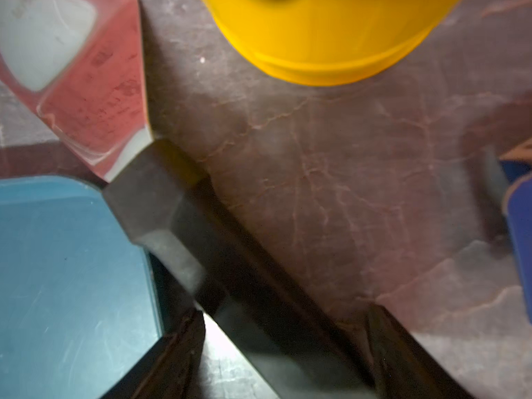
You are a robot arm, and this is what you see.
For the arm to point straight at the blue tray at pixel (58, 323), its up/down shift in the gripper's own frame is 0.5 inches down.
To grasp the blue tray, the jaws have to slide left.
